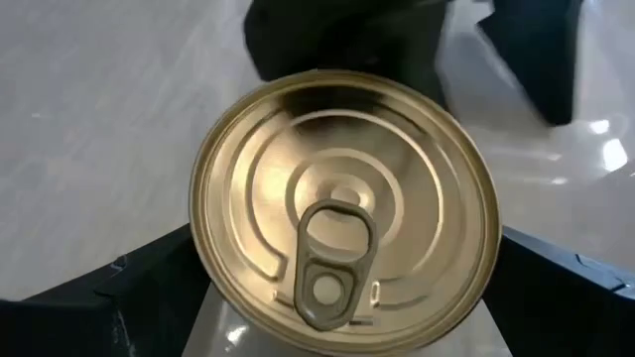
Operator: what is distance of the tin at (341,207) to the camera
Robot: 3.2 inches
Operator: ok so the surface at (218,27) and the surface at (120,134), which one is further away from the camera in this shot
Robot: the surface at (218,27)
Operator: For this photo, is the surface at (610,135) or the surface at (578,292) closer to the camera?
Robot: the surface at (578,292)
Operator: What is the distance between the camera and the surface at (615,147)?
Robot: 7.2 inches
Operator: distance from camera to the surface at (303,292)?
Robot: 2.9 inches
Operator: From where this photo was taken, how far away is the surface at (431,129)?
Robot: 3.4 inches
Operator: Distance from the tin at (341,207) to the surface at (610,135)?
Robot: 7.9 inches
